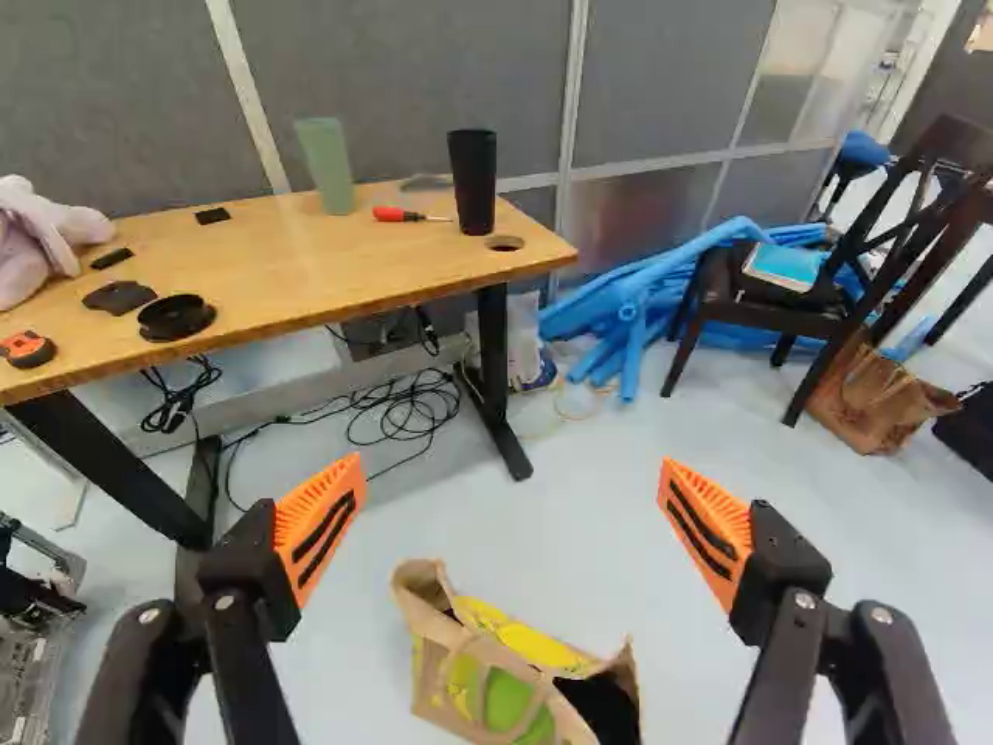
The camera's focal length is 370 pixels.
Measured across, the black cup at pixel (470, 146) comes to 2.8 inches.
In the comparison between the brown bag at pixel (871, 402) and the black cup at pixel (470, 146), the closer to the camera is the black cup.
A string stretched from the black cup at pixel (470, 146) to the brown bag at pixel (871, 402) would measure 54.7 inches.
